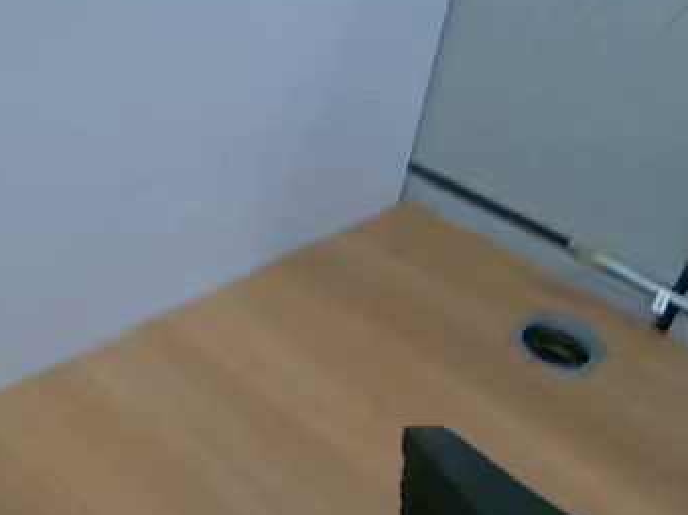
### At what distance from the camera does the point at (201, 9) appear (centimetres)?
Approximately 48.9 cm

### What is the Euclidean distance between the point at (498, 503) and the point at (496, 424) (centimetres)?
Approximately 51.8 cm

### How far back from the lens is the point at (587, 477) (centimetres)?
Approximately 56.0 cm

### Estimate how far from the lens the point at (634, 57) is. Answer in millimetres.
Approximately 636 mm

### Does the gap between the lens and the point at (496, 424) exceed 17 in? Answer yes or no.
Yes

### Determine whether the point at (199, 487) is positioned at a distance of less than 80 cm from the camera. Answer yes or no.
Yes

